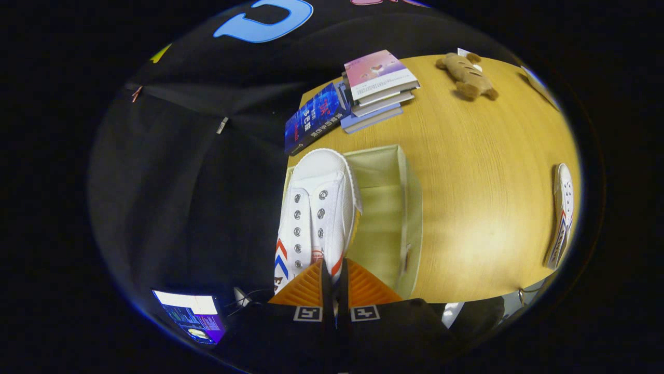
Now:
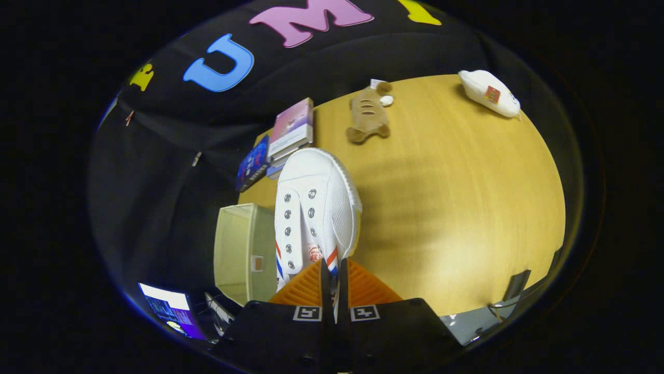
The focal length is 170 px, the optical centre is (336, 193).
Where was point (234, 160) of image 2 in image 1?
[271, 124]
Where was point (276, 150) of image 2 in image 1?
[365, 93]
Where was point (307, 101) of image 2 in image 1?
[386, 52]
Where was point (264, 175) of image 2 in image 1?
[335, 128]
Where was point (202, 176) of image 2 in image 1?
[230, 145]
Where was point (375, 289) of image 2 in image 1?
on the gripper
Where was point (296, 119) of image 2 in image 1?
[384, 65]
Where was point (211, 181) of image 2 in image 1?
[242, 150]
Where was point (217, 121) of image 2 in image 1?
[251, 79]
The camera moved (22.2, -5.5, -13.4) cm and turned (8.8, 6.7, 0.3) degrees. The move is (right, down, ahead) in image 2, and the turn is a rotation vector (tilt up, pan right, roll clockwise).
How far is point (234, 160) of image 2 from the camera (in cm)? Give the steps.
Same point in image 1: (271, 124)
Lens distortion: too large to triangulate
Estimated depth ≈ 103.9 cm
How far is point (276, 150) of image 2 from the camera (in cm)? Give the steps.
Same point in image 1: (365, 93)
Lens distortion: too large to triangulate
Estimated depth ≈ 49.6 cm
